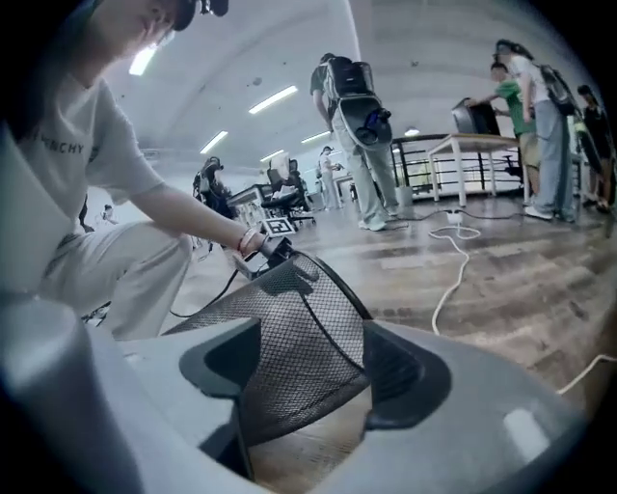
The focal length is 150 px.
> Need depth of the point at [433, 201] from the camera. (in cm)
168.3
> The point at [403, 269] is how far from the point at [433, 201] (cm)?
202.9
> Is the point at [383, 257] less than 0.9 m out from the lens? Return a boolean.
true
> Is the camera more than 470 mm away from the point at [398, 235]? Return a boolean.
true
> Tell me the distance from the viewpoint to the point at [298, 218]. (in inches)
81.3
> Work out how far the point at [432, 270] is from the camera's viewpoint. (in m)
0.405
